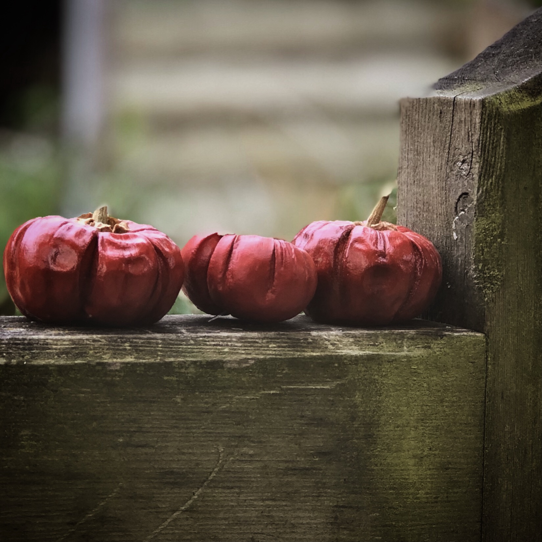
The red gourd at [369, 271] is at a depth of 14.3 inches.
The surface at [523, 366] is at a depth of 14.4 inches.
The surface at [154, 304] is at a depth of 14.0 inches.
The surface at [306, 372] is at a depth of 13.7 inches.
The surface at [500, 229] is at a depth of 14.5 inches.
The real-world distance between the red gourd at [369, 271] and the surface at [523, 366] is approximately 2.4 inches.
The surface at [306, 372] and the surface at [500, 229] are 3.3 inches apart.
